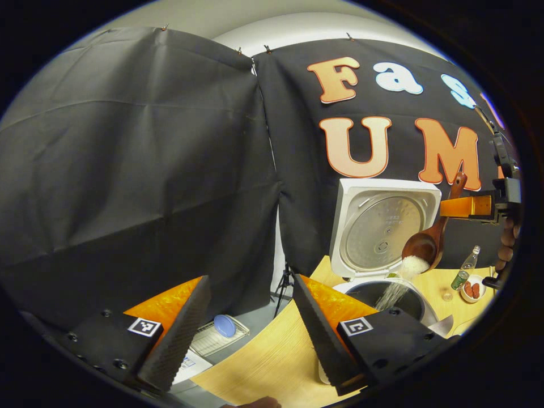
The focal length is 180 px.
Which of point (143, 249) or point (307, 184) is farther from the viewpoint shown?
point (307, 184)

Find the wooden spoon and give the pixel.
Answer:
[425,244]

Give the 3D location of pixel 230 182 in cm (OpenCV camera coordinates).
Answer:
(-16.5, -9.7, 70.2)

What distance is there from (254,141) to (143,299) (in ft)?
2.905

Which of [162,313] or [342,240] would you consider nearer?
[162,313]

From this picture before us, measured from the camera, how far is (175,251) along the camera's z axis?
19.38 inches

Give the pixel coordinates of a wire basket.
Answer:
(216, 338)

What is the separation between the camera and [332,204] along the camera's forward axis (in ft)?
2.853

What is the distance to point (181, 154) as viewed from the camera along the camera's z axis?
0.490 m

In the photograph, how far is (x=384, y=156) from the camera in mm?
629

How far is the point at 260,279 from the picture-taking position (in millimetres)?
1078

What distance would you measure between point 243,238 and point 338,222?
0.577 metres

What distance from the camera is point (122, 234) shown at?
1.113ft

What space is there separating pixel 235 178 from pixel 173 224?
13.58 inches

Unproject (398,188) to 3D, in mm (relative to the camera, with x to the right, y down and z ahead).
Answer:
(223, -30, 259)

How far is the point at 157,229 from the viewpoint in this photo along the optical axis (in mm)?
435

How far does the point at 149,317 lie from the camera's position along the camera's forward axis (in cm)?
6.4

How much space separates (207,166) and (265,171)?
1.267 ft

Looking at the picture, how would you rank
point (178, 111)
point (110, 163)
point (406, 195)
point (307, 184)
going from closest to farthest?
point (406, 195), point (110, 163), point (178, 111), point (307, 184)
